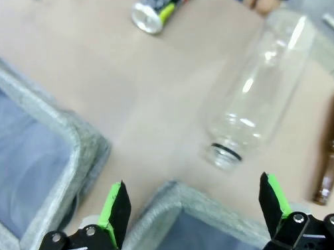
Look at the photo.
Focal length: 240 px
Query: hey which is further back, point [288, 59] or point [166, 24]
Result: Point [166, 24]
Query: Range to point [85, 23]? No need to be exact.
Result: 13 inches
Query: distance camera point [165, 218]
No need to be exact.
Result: 11 inches
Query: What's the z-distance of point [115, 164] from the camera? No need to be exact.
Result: 12 inches
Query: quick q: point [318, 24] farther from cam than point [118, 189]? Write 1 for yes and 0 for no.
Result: 1
